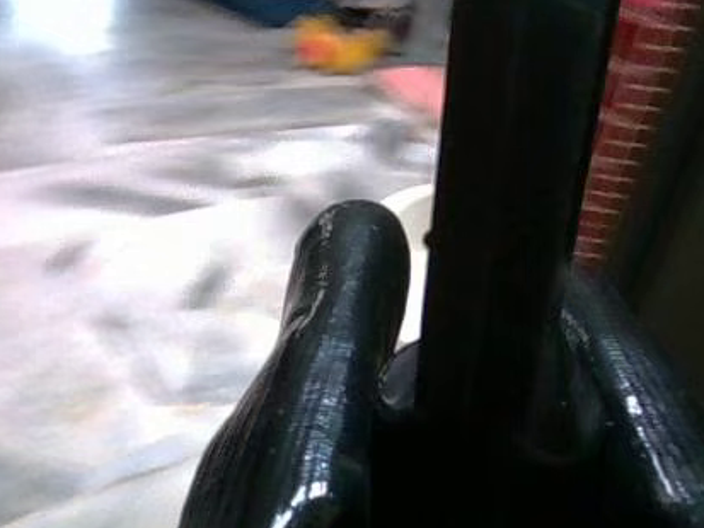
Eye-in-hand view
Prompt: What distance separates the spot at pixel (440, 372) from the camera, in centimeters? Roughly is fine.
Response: 6 cm

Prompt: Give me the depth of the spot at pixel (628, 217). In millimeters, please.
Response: 751 mm

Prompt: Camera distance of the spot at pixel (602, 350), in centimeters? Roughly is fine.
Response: 7 cm

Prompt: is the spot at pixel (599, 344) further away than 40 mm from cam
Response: Yes

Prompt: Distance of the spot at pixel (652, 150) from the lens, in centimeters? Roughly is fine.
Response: 70 cm

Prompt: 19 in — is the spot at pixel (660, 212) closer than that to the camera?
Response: No

